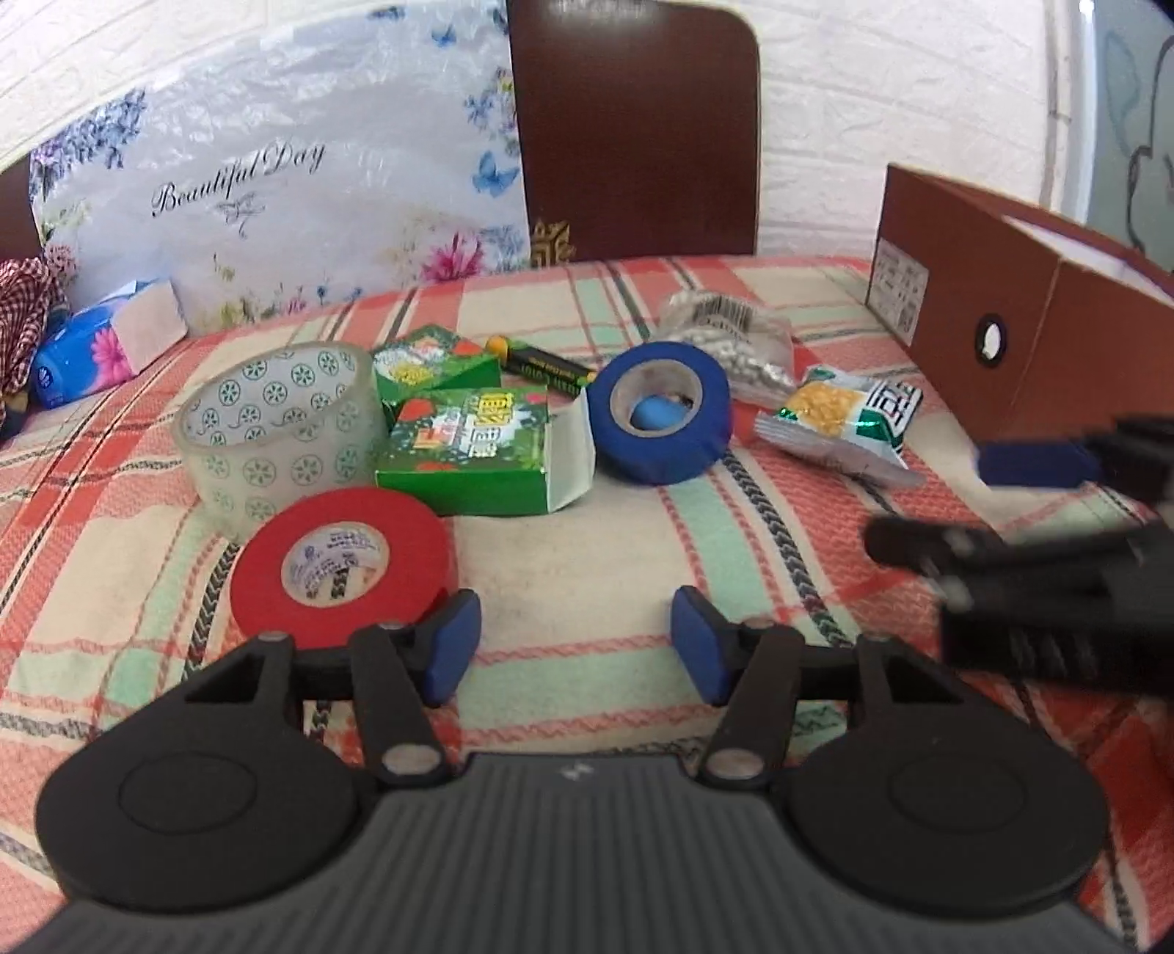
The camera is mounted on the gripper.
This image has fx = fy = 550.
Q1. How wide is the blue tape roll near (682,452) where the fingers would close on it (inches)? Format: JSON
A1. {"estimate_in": 2.1}

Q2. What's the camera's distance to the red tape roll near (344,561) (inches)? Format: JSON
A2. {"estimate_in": 6.1}

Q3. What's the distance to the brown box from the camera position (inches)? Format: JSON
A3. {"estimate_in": 7.8}

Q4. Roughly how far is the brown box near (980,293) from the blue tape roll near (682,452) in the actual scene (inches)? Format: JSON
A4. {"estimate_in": 6.9}

